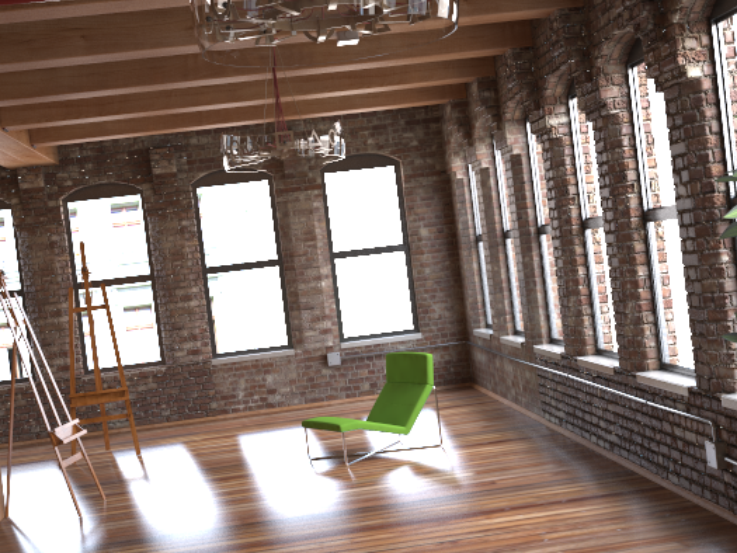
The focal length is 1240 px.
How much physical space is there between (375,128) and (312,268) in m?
1.78

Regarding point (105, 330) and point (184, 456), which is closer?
point (184, 456)

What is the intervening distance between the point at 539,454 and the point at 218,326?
230 inches

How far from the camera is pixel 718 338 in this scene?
6.73 metres

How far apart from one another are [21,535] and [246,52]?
18.6 feet

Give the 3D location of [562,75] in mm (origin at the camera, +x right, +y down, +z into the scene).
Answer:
(1445, -1502, 9277)

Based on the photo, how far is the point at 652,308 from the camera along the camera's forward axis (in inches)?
320

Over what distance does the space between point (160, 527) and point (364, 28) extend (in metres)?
5.17

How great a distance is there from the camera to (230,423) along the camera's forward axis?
13713 millimetres

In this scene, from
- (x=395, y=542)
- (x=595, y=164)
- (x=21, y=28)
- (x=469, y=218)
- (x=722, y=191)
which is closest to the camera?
(x=722, y=191)

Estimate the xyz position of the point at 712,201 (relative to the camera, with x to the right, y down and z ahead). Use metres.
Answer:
(1.85, -0.40, 6.67)

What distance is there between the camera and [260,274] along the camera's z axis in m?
14.4

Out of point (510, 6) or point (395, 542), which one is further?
point (510, 6)

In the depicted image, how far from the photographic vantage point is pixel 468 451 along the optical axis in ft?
32.8

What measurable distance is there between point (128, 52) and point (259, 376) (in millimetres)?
6858

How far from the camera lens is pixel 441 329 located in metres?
14.5

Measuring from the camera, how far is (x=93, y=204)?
14274 millimetres

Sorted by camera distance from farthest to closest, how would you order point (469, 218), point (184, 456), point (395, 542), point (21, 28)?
point (469, 218) → point (184, 456) → point (21, 28) → point (395, 542)

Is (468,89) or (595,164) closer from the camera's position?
(595,164)

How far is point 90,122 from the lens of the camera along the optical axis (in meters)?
12.2

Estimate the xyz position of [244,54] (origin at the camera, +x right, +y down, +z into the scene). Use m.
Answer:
(-0.40, -0.72, 4.04)

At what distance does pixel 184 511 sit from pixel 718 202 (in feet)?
14.4

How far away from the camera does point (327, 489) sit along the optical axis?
29.7 feet
